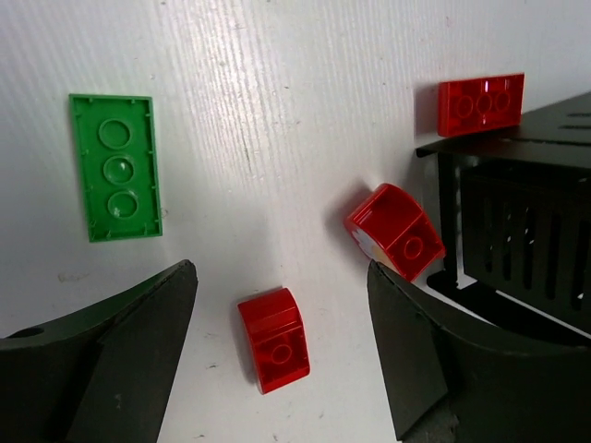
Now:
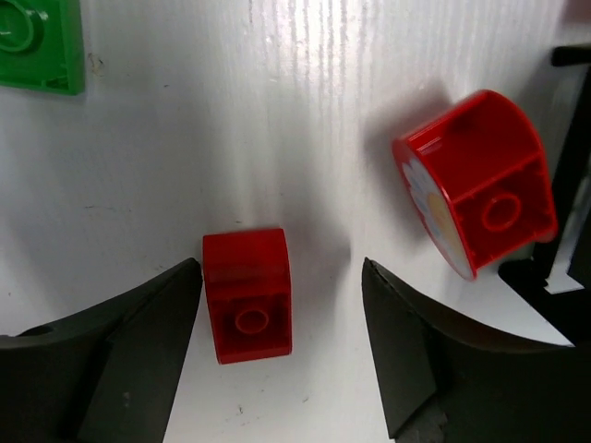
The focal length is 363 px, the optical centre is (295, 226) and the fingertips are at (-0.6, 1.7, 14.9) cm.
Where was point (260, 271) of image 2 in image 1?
[281, 317]
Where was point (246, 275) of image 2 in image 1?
[273, 322]
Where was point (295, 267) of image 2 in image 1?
[301, 309]
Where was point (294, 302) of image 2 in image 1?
[306, 333]
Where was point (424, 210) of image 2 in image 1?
[371, 255]
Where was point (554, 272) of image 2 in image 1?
[459, 275]
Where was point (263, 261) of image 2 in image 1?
[281, 310]
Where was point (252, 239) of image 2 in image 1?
[270, 298]
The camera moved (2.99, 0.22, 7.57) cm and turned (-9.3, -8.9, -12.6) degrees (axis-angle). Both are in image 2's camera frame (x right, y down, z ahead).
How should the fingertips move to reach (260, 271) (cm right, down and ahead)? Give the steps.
In image 1: (281, 317)
Lens distortion: small
Corrected for the turn = (281, 317) rotated by (9.3, 8.9, 12.6) degrees = (324, 258)
Disparity in x = 324 - 260 = 64 px
Pixels from centre = 324 - 295 = 29 px
Depth = (focal length × move right - pixels from centre × move ahead) / disparity = (363 × 2.99 - 29 × 7.57) / 64 = (1085.37 - 219.53) / 64 = 865.84 / 64 = 13.5 cm
Right of the camera = (x - centre x) × depth / focal length = (260 - 295) × 13.5 / 363 = -1.3 cm
Down from the camera = (y - centre y) × depth / focal length = (271 - 226) × 13.5 / 363 = 1.7 cm
Offset = (right, down, depth) - fingertips = (-1.3, 1.7, 13.5) - (-0.6, 1.7, 14.9) = (-0.7, 0.0, -1.4) cm
Would closing now pinch that exact spot? maybe
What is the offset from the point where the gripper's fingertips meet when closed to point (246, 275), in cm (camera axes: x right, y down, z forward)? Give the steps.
In image 1: (273, 322)
Lens distortion: small
Corrected for the turn = (273, 322) rotated by (9.3, 8.9, 12.6) degrees = (316, 261)
Disparity in x = 316 - 246 = 70 px
Pixels from centre = 316 - 295 = 21 px
Depth = (focal length × move right - pixels from centre × move ahead) / disparity = (363 × 2.99 - 21 × 7.57) / 70 = (1085.37 - 158.97) / 70 = 926.4 / 70 = 13.2 cm
Right of the camera = (x - centre x) × depth / focal length = (246 - 295) × 13.2 / 363 = -1.8 cm
Down from the camera = (y - centre y) × depth / focal length = (275 - 226) × 13.2 / 363 = 1.8 cm
Offset = (right, down, depth) - fingertips = (-1.8, 1.8, 13.2) - (-0.6, 1.7, 14.9) = (-1.2, 0.1, -1.7) cm
Would closing now pinch that exact spot? maybe
